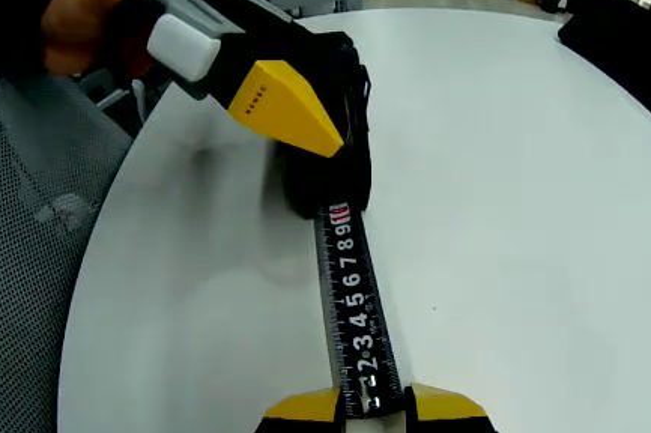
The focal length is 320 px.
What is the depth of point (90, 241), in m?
0.179
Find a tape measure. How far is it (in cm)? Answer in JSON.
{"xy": [361, 358], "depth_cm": 11.7}
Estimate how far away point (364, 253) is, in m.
0.148
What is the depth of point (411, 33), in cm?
33.6
